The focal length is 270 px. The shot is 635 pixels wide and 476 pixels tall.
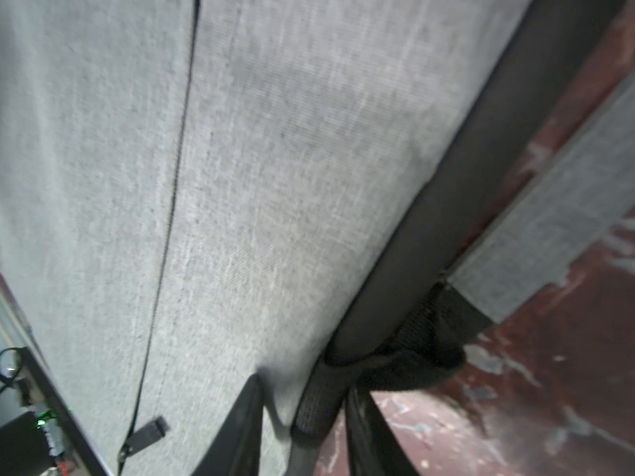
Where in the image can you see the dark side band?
(464, 185)

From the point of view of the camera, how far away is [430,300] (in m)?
0.09

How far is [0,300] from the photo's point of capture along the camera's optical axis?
336 mm

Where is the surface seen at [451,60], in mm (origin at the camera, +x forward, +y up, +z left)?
(62, 37, -30)

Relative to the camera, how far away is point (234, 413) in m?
0.07

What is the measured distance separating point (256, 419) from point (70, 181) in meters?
0.13

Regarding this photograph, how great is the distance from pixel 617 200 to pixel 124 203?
0.16 meters

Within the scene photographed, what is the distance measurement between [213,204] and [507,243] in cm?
9.0

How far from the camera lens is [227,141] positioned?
81 mm

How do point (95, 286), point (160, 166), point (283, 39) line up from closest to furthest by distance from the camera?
point (283, 39) → point (160, 166) → point (95, 286)

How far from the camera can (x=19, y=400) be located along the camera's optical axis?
313mm

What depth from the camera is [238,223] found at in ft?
0.28

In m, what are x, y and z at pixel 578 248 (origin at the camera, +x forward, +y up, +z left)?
(0.074, -0.002, -0.068)

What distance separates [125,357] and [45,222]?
8.9cm

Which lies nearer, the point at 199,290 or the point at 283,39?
the point at 283,39

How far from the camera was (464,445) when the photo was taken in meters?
0.10

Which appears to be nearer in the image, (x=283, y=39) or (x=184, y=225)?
(x=283, y=39)

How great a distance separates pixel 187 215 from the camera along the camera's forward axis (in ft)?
0.31
